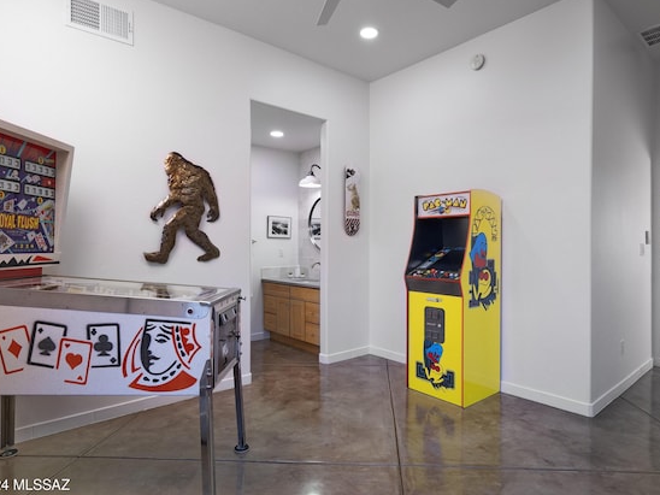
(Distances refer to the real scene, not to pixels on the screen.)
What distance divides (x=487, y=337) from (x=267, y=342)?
3.01 m

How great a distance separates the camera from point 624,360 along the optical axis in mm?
3309

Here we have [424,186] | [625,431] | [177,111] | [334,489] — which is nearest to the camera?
[334,489]

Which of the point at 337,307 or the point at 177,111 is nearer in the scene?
the point at 177,111

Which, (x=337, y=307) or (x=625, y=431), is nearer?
(x=625, y=431)

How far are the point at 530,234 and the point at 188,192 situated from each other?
275 centimetres

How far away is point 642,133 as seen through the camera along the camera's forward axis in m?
3.66

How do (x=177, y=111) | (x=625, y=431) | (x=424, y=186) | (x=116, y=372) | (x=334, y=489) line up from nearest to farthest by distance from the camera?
(x=116, y=372)
(x=334, y=489)
(x=625, y=431)
(x=177, y=111)
(x=424, y=186)

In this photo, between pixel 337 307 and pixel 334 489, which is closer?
pixel 334 489

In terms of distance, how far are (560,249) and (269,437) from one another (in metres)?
2.50

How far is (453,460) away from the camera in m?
2.27

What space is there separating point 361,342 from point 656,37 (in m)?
4.04

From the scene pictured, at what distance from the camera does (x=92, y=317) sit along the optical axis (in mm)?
1728

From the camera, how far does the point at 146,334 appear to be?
1.72 m

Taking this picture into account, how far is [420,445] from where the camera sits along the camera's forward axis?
2.47 metres

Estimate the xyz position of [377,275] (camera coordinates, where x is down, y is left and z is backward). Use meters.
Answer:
(0.31, -0.54, -4.46)

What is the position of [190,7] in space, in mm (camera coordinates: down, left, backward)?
(-1853, 1069, -3164)

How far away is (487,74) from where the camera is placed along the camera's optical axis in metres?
3.47

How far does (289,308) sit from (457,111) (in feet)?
9.58

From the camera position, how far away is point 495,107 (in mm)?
3399

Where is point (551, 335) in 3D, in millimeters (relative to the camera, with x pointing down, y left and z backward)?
(685, -1723, -3015)

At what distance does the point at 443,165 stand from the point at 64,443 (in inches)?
143

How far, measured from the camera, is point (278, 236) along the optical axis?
18.5 feet
